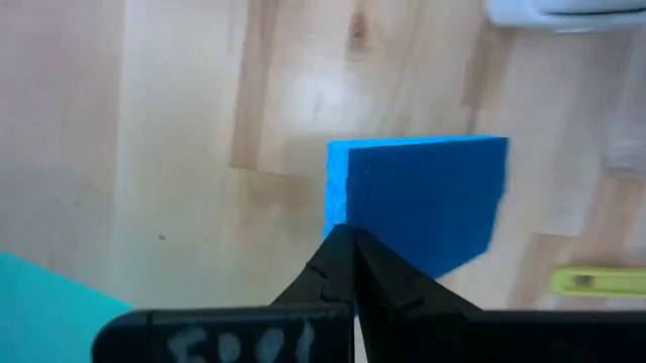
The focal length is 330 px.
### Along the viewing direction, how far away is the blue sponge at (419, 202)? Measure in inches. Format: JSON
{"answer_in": 5.1}

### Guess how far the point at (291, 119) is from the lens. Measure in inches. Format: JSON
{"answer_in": 6.8}

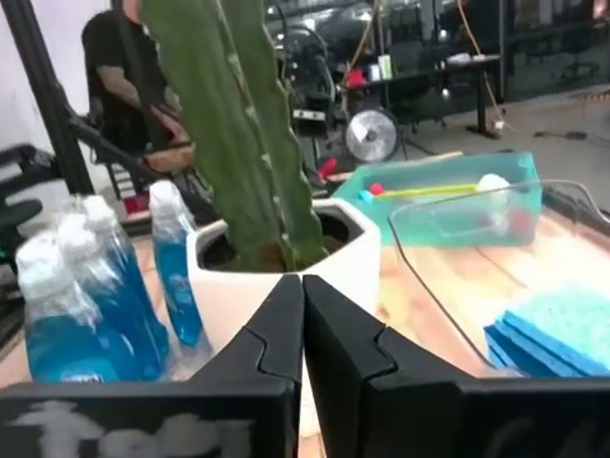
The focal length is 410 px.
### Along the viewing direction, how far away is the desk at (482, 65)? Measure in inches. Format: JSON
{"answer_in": 173.5}

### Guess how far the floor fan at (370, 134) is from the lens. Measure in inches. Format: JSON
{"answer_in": 153.6}

